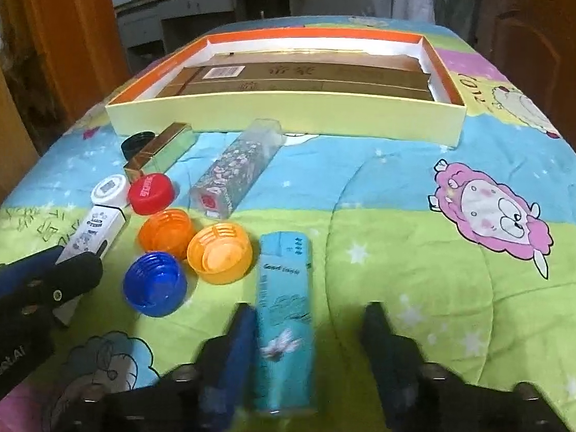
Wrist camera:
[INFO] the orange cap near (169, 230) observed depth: 155 mm
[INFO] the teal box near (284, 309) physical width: 20 mm
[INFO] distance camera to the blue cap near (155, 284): 136 mm
